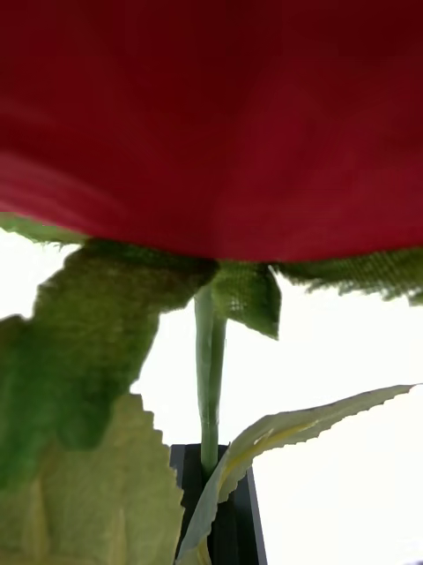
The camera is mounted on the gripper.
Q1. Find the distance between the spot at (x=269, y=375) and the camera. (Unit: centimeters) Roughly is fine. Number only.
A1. 19

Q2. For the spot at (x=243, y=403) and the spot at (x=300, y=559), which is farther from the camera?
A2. spot at (x=300, y=559)

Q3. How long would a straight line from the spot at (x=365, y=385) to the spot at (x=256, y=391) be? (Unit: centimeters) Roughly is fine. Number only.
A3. 6

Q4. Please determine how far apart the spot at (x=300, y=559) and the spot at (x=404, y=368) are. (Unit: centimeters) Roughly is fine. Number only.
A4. 16

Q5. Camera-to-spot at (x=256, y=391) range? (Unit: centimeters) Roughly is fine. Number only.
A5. 19

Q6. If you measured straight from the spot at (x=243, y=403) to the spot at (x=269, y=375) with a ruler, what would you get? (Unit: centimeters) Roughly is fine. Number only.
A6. 2

